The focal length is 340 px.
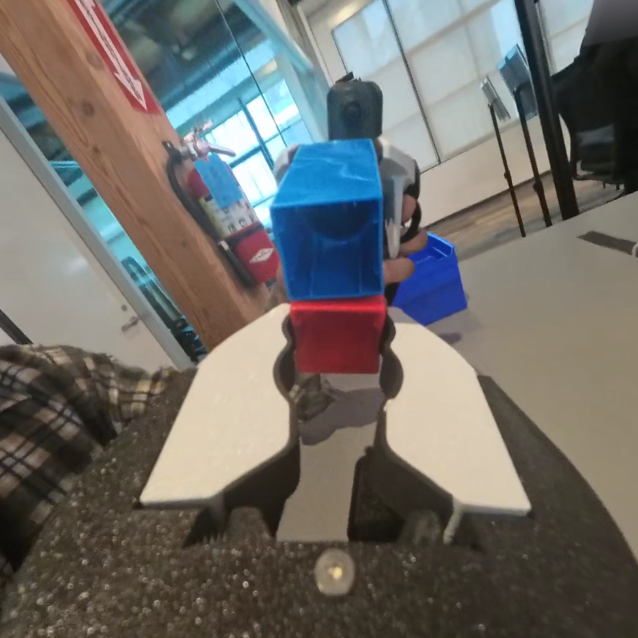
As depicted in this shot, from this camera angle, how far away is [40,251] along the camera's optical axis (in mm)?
1986

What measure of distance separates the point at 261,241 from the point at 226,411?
828mm

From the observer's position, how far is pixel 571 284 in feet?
1.454

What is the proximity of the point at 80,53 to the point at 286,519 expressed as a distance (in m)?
0.925

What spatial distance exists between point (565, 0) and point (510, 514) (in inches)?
234.65

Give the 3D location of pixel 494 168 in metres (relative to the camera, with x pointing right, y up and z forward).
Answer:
(2.376, 2.014, 4.575)

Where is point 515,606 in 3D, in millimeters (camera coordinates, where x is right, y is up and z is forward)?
(27, -39, 43)

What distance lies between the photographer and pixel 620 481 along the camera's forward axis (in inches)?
8.11

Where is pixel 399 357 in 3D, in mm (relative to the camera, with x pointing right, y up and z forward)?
(24, -11, 98)

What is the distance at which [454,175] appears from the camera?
15.394ft

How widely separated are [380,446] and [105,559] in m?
0.051

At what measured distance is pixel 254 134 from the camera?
466.6 centimetres

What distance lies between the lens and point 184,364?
2.503m

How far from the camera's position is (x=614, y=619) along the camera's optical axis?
4.4cm

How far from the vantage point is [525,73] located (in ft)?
5.127

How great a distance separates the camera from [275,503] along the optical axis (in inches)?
2.90

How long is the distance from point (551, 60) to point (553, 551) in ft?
19.022

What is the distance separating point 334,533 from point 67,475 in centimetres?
28.2
